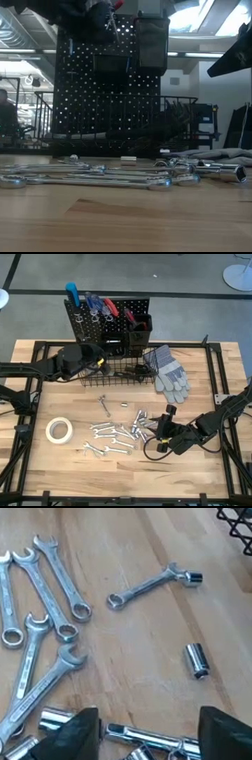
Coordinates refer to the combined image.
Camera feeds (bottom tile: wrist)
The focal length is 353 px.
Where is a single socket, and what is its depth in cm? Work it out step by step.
Pixel: (197, 661)
Opposite edges: (191, 643), (202, 677)
Apparent size = √((202 - 191)² + (677 - 643)²) = 36 px
Real size ≈ 2.9 cm
Depth = focal length · real size / apparent size = 353 · 2.9 / 36 = 28.4 cm
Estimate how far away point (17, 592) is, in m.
0.295
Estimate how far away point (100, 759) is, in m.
0.226
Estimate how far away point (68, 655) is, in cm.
26.2
